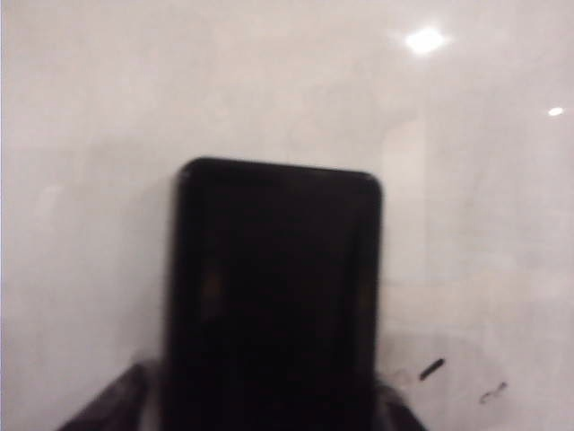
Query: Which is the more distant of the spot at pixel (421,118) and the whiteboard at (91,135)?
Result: The spot at pixel (421,118).
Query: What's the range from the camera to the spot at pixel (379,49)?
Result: 12 cm.
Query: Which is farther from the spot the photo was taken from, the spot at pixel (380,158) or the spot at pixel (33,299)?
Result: The spot at pixel (380,158).
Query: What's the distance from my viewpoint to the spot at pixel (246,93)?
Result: 11 cm.
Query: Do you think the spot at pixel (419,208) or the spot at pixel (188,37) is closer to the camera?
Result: The spot at pixel (188,37).
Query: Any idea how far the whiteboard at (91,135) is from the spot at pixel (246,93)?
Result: 4 cm.
